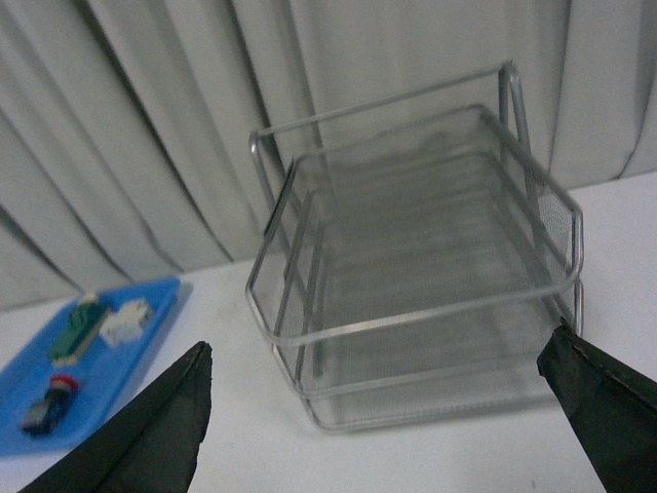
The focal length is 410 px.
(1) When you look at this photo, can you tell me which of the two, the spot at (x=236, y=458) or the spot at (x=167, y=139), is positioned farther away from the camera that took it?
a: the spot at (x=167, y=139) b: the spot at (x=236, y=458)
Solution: a: the spot at (x=167, y=139)
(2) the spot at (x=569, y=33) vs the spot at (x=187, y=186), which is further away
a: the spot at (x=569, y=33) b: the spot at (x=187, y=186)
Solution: b: the spot at (x=187, y=186)
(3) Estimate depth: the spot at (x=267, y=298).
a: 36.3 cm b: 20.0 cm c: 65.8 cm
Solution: a: 36.3 cm
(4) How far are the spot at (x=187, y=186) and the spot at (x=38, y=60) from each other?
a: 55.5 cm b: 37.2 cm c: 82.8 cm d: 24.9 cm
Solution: d: 24.9 cm
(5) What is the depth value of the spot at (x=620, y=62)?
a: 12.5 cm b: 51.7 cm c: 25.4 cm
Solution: b: 51.7 cm
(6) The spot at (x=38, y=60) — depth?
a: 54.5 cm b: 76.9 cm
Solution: a: 54.5 cm
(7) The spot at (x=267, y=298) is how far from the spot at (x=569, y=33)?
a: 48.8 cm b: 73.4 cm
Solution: a: 48.8 cm
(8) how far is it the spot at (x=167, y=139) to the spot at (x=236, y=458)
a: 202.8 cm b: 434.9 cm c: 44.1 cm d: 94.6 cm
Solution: c: 44.1 cm
